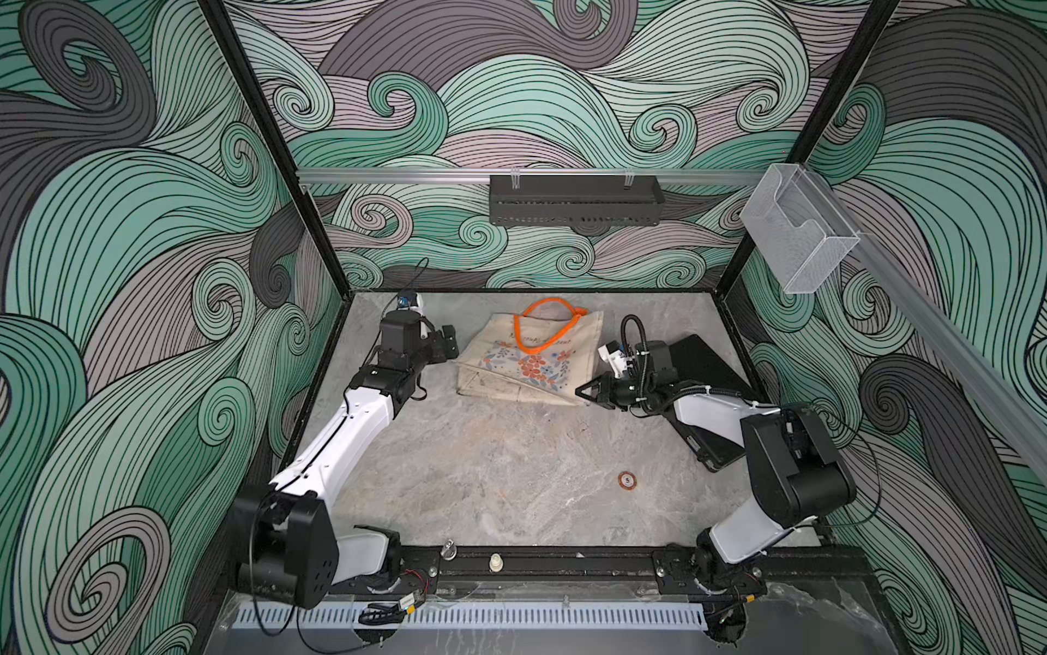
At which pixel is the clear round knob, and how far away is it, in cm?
(450, 552), 75.2 cm
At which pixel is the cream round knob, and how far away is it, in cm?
(497, 564), 72.6 cm
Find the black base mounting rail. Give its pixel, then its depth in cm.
(433, 565), 75.5 cm
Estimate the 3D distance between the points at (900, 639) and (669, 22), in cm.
118.1
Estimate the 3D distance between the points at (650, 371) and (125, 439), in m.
0.844
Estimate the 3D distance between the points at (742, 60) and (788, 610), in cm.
104.6
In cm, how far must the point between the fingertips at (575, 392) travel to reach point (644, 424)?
19.8
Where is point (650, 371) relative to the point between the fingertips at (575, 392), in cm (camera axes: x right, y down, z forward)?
12.0, -6.7, -15.3
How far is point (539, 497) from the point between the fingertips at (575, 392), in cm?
23.7
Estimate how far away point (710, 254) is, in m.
1.187
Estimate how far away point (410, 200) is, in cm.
104.8
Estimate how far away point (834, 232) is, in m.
0.805
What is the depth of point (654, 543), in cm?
78.4
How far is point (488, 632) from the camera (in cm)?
69.4
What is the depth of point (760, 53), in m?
0.785
